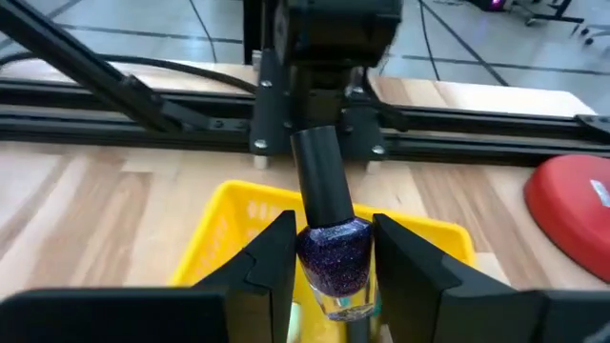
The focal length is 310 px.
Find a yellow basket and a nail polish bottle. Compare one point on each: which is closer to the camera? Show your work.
Yellow basket: at (246, 204), depth ≈ 19.8 cm
Nail polish bottle: at (335, 238), depth ≈ 9.1 cm
Comparison: 9.1 < 19.8
Closer to the camera: nail polish bottle
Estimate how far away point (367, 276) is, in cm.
9.7
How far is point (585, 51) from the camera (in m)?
3.116
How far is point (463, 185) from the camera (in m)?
0.297
